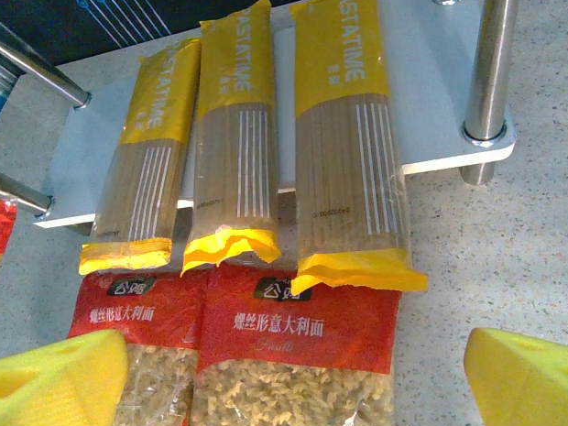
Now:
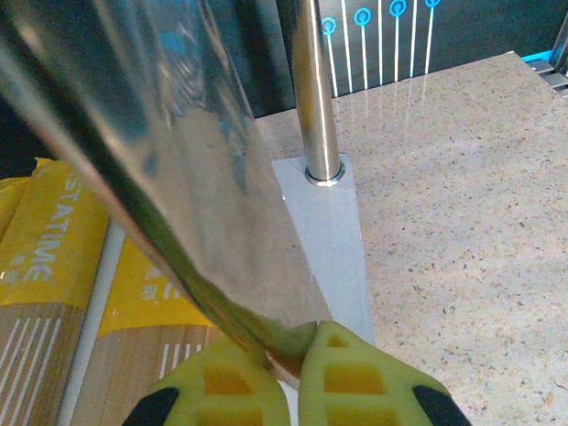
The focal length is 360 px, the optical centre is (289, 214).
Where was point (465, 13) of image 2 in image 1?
out of view
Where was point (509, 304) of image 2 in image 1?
out of view
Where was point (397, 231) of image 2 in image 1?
[549, 75]
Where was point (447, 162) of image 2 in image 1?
out of view
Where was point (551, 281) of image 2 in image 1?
out of view
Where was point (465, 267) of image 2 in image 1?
out of view
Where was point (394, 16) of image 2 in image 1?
out of view
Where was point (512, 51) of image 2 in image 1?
out of view
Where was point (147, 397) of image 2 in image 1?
on the gripper
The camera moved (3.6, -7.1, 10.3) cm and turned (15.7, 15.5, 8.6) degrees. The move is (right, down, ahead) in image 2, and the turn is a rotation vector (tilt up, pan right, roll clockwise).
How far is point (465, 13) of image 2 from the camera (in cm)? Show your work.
Same point in image 1: out of view, so can't triangulate
Depth: about 37.7 cm
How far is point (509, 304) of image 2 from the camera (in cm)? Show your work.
Same point in image 1: out of view, so can't triangulate
Depth: about 25.4 cm
